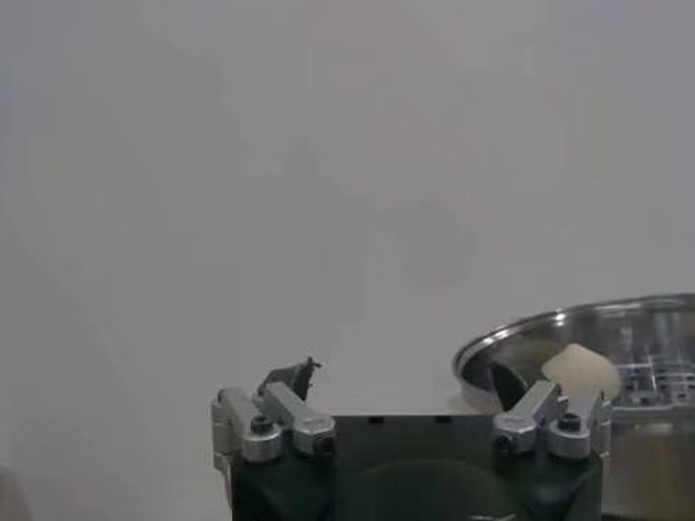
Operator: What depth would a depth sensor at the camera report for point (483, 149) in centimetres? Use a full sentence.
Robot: In camera coordinates, point (483, 149) has a depth of 68.1 cm.
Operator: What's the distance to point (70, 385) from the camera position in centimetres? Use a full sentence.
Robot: The depth of point (70, 385) is 67.4 cm.
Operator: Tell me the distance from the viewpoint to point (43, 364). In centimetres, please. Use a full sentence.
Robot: Point (43, 364) sits 66.9 cm from the camera.
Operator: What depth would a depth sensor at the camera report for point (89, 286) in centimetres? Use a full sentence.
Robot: From the viewpoint of this photo, point (89, 286) is 66.3 cm away.
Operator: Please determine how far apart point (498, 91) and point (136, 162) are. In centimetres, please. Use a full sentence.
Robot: Point (498, 91) and point (136, 162) sit about 52.4 cm from each other.
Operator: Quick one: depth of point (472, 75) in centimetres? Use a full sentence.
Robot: From the lens, point (472, 75) is about 67.1 cm away.
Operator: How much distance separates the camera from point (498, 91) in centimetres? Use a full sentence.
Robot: In camera coordinates, point (498, 91) has a depth of 67.4 cm.
